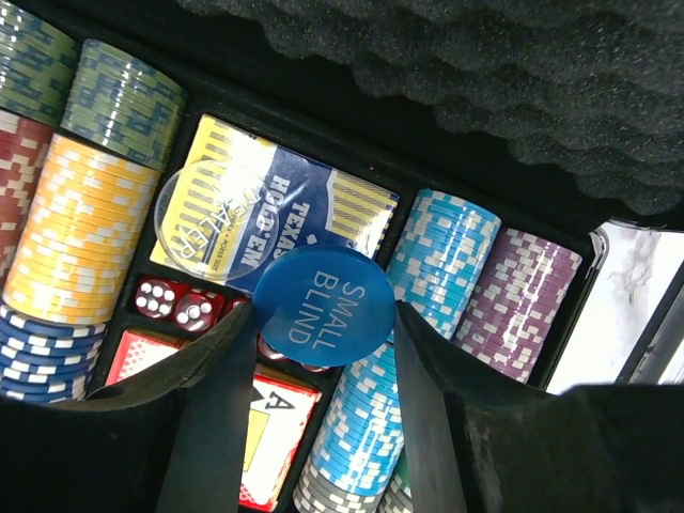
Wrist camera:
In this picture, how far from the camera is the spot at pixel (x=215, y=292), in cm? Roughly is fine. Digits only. 19
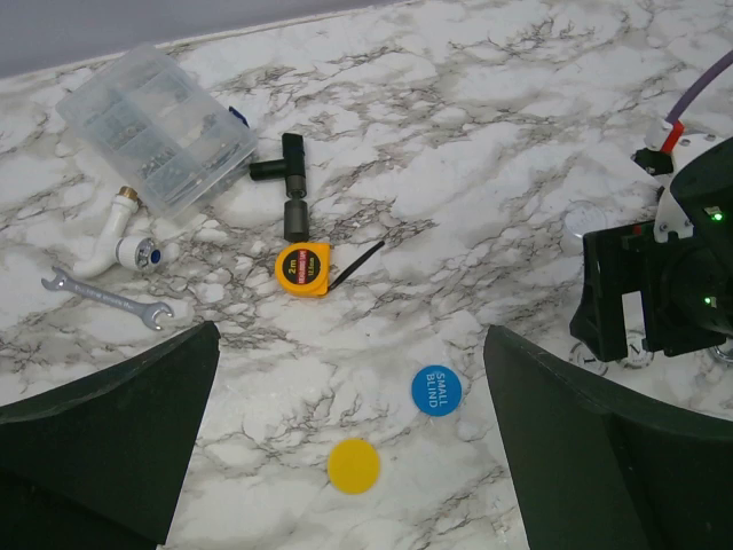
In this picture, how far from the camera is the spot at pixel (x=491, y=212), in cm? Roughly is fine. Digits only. 51
